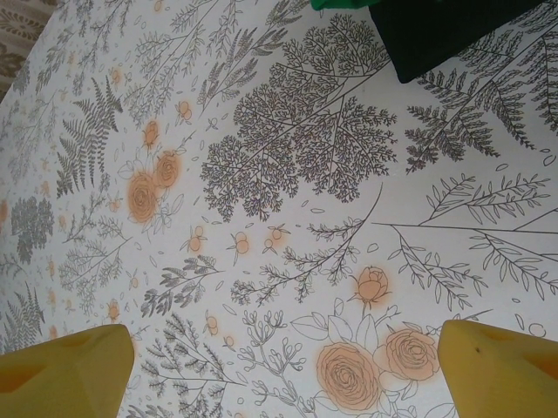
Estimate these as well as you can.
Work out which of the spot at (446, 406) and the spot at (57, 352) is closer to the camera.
the spot at (57, 352)
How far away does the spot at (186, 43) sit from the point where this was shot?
10.4 inches
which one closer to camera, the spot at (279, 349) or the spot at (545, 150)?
the spot at (545, 150)
